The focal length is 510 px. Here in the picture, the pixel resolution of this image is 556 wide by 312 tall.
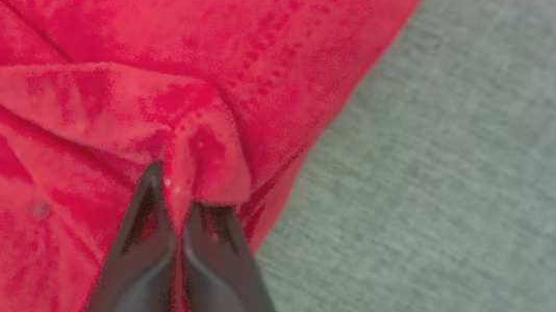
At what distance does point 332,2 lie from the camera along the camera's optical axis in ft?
0.331

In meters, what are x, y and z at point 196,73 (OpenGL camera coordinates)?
(-0.017, 0.017, -0.102)

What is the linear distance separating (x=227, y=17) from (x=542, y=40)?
0.063m

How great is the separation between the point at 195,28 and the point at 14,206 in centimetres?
5.6

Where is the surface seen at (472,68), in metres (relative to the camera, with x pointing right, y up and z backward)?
(0.038, 0.018, -0.112)

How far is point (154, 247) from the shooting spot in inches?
3.06

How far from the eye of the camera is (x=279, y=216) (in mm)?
113

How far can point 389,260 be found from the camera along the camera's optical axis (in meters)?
0.117

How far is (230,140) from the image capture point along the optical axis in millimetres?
96

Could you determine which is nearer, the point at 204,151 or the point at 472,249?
the point at 204,151

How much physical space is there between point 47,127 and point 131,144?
0.061ft

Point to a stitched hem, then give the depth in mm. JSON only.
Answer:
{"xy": [309, 27], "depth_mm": 102}

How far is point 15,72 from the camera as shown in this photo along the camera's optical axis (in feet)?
0.312

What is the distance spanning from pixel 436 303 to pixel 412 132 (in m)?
0.038

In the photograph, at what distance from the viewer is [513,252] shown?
11.9 cm

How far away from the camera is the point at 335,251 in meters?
0.116

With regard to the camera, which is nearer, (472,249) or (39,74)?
(39,74)
